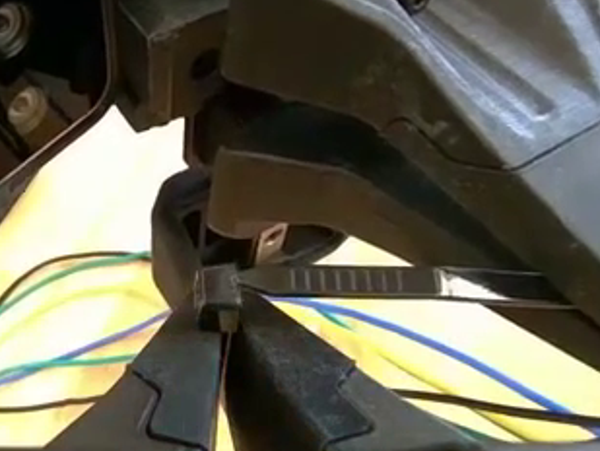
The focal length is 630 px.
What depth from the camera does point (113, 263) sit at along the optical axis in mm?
297

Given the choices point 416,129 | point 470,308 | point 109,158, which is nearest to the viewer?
point 416,129

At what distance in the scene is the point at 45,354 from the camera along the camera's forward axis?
274 mm

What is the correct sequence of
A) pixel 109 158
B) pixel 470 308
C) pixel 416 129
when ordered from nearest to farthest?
pixel 416 129 → pixel 470 308 → pixel 109 158

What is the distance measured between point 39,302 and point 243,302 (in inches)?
9.24

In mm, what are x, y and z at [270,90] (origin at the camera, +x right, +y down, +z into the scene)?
(-5, -21, 99)

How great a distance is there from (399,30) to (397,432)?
52 mm

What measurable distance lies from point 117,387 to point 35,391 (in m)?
0.226

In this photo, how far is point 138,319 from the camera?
0.272 m

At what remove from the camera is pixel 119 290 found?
28.5cm

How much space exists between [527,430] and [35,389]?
192 mm

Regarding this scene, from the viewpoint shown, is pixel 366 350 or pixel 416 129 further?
pixel 366 350

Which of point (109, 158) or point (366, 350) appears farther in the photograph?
point (109, 158)

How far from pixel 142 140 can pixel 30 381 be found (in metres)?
0.149

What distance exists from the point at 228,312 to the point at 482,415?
0.476 feet

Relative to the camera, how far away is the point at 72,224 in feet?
1.063

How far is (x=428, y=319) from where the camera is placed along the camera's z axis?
23.5cm

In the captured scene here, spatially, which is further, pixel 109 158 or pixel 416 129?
pixel 109 158

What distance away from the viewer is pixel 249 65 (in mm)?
97

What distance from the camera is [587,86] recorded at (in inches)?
3.76

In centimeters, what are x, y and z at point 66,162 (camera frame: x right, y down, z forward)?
(-14.1, -3.8, 36.1)

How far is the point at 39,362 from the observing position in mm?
272

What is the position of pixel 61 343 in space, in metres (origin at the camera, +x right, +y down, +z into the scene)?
(-0.110, 0.055, 0.277)
